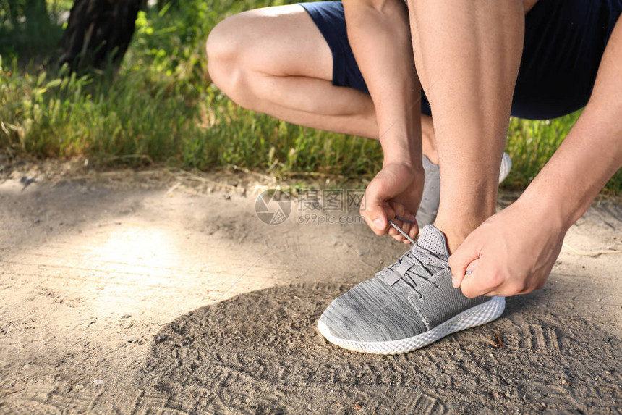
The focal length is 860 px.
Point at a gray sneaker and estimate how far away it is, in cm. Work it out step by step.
Position in the image: (406, 304)
Edges: (320, 330), (503, 297)
Size in the image = sqrt((503 - 320)**2 + (330 - 297)**2) = 186 px
Actual size ~ 27.2 cm
Distance from the camera = focal length * actual size / size in the image = 860 * 27.2 / 186 = 125.8 cm
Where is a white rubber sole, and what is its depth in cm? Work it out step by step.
Position in the image: (427, 336)
Edges: (330, 342), (503, 311)
Size in the image = sqrt((503 - 330)**2 + (342 - 311)**2) = 176 px
Actual size ~ 25.8 cm
Distance from the camera = focal length * actual size / size in the image = 860 * 25.8 / 176 = 126.1 cm
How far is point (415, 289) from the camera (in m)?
1.27
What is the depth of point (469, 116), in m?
1.14
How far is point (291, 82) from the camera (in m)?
1.63
